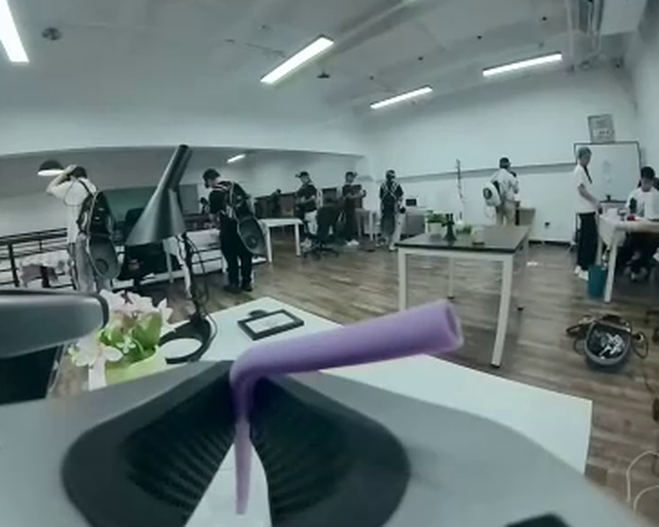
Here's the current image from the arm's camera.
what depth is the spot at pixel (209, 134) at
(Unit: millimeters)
about 3898 millimeters
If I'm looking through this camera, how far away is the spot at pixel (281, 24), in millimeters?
about 2937 millimeters
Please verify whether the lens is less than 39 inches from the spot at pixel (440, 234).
no
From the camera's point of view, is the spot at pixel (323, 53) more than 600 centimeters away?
no
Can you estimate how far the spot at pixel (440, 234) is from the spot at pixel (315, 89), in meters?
about 4.557 meters
